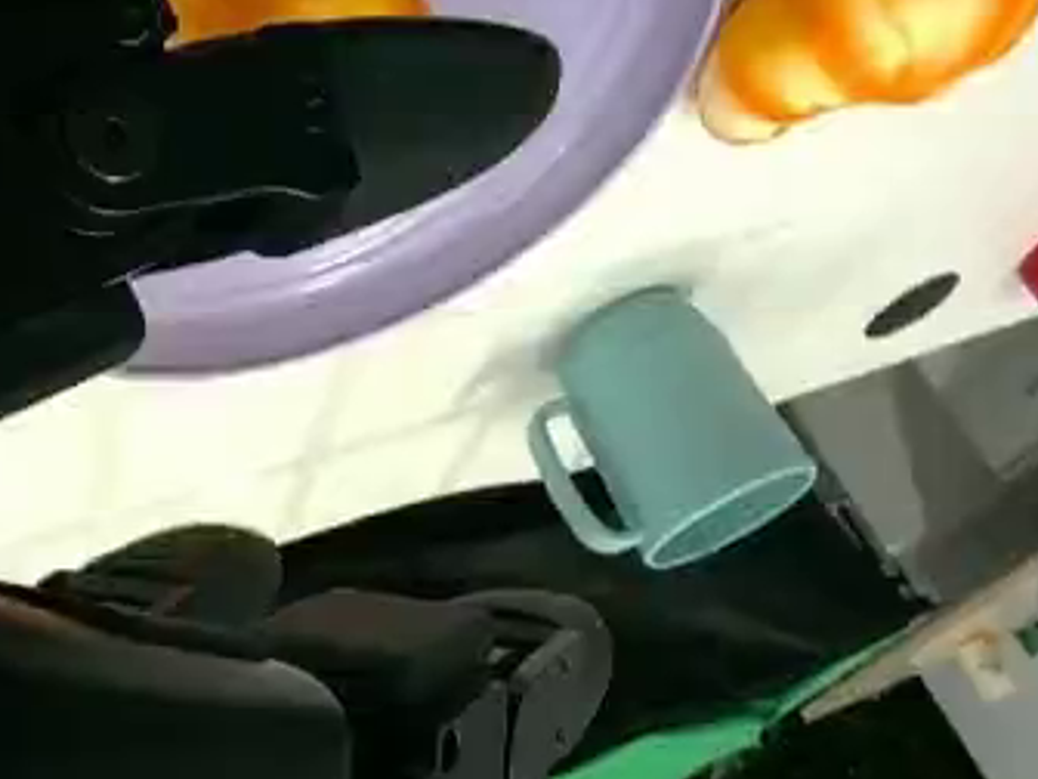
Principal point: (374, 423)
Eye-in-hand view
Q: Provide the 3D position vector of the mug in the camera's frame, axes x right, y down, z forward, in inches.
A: (4.8, 0.4, 18.3)
